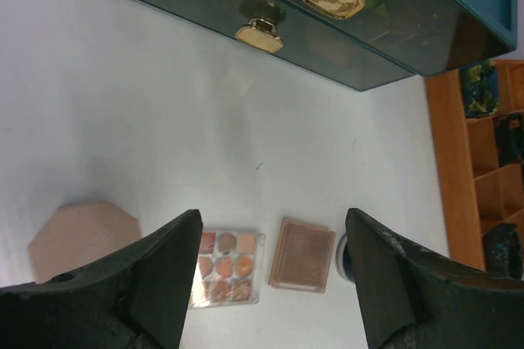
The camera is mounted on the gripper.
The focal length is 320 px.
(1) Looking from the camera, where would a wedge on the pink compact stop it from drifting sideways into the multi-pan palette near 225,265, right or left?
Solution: right
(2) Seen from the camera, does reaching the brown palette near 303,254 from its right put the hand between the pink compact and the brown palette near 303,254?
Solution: no
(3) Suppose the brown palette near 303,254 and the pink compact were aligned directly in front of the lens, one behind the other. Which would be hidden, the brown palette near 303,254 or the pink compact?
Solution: the brown palette
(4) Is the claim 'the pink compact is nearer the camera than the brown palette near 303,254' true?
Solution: yes
